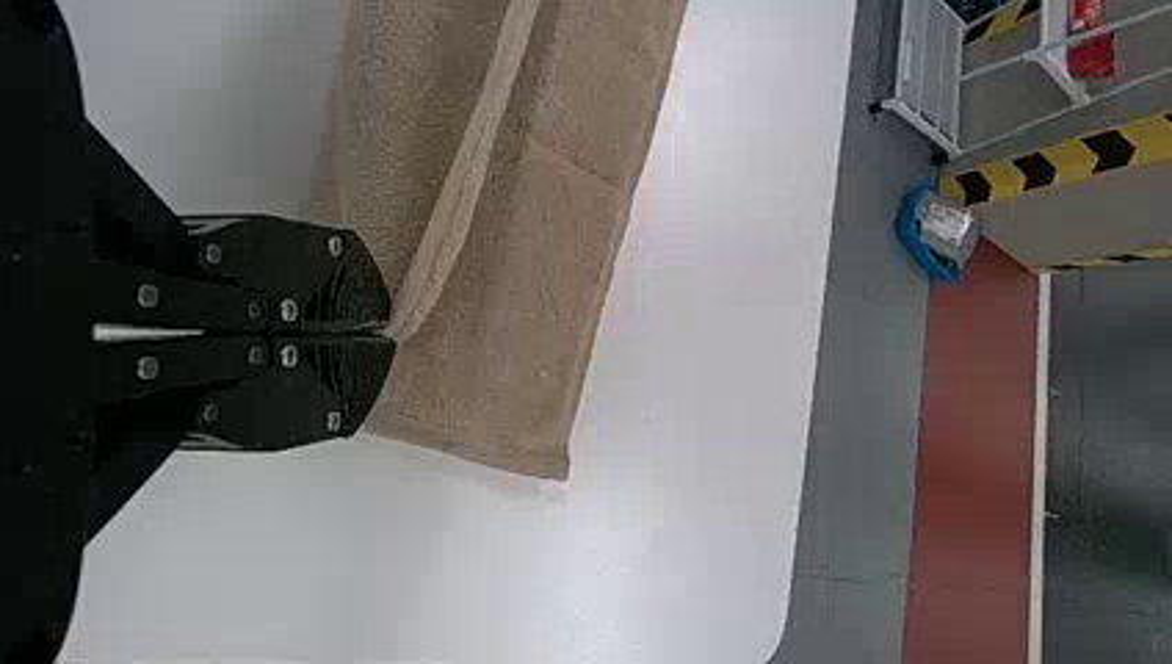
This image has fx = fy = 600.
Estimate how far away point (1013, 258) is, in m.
2.471
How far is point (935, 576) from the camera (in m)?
1.962
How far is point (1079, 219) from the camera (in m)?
2.101
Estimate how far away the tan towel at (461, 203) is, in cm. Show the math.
Actual span ≈ 17.5 cm
Edges: (321, 170), (617, 240)
Span in pixels = √((617 - 321)² + (240 - 170)²) = 304 px
Depth = focal length · actual span / span in pixels = 600 · 17.5 / 304 = 34.5 cm
